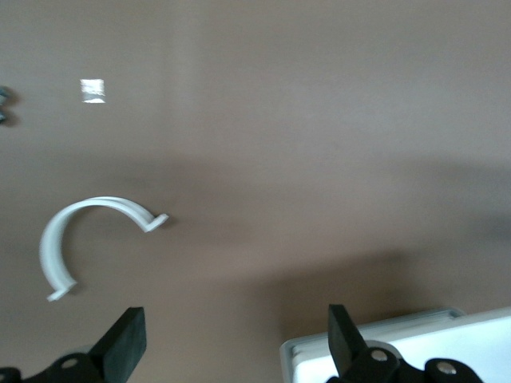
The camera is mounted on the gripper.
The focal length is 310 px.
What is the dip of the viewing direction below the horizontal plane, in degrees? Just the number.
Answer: 80
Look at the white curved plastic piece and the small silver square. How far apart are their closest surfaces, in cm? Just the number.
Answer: 12.5
